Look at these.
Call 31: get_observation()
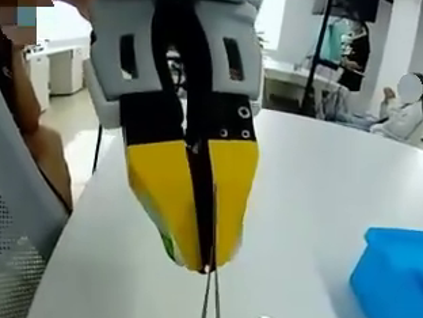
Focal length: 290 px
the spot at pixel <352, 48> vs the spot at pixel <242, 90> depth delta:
158 centimetres
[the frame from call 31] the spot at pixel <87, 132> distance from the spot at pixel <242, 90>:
260 centimetres
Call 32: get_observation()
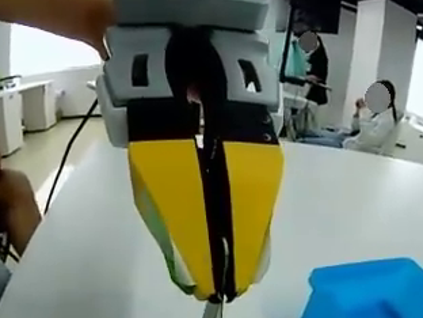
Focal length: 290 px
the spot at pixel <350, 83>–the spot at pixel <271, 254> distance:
455 centimetres
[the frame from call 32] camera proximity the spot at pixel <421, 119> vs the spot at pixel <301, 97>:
the spot at pixel <301, 97>
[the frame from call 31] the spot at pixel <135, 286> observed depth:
18 centimetres
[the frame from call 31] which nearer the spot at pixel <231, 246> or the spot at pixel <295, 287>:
the spot at pixel <231, 246>
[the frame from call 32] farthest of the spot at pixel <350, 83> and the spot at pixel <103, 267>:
the spot at pixel <350, 83>
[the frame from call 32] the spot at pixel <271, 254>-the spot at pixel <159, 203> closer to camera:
the spot at pixel <159, 203>
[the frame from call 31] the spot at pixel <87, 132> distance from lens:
244 centimetres
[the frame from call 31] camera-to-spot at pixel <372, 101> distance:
405 centimetres
